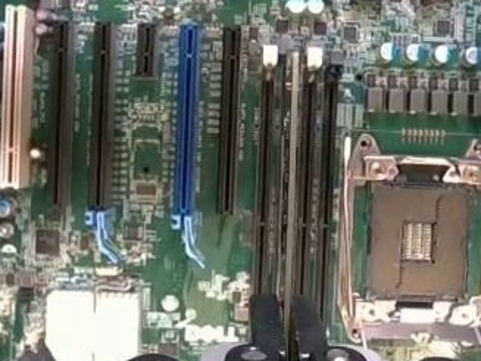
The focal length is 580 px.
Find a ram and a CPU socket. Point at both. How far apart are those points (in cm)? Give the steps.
Ram: pixel (291, 170), depth ≈ 28.0 cm
CPU socket: pixel (422, 236), depth ≈ 28.4 cm
Offset in the image plane ≈ 7.3 cm
Depth offset = 28.4 - 28.0 = 0.4 cm
Straight-line distance = sqrt(offset in the image plane^2 + depth offset^2) = sqrt(7.3^2 + 0.4^2) = 7.3 cm
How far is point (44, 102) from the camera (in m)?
0.280
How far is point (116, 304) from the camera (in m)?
0.280
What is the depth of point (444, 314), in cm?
28.3
